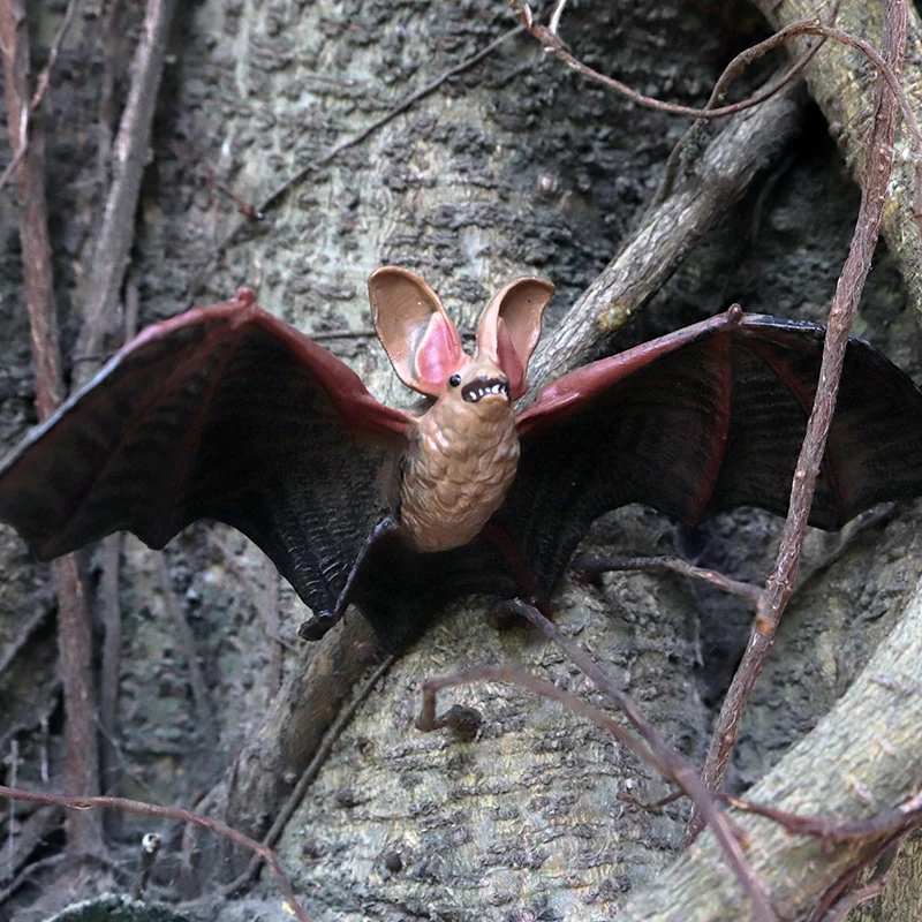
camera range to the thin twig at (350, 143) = 61.0cm
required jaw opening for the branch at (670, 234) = 1.8cm
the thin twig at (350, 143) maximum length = 13.9cm
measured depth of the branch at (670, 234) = 57.5cm
